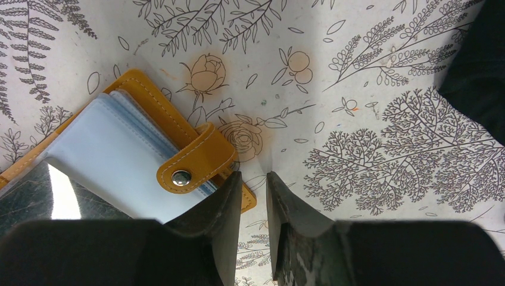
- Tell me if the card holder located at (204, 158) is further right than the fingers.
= No
